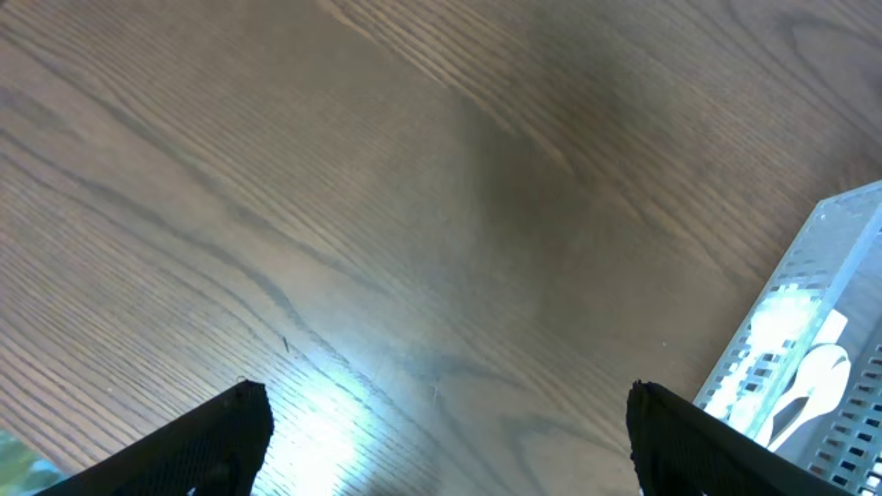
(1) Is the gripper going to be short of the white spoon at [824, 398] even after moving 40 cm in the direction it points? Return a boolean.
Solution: false
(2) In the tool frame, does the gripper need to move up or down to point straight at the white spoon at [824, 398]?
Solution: down
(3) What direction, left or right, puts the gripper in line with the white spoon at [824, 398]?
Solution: right
